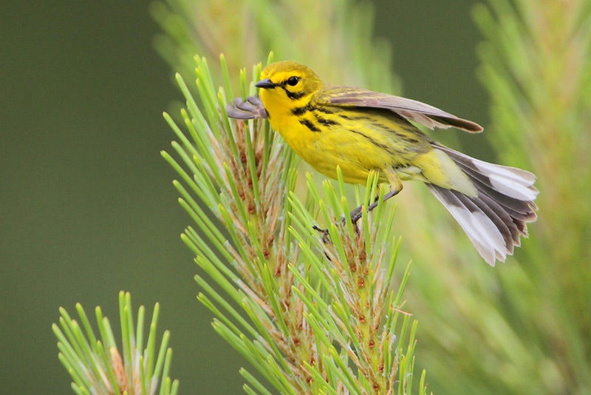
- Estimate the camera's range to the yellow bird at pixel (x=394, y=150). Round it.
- approximately 34 centimetres
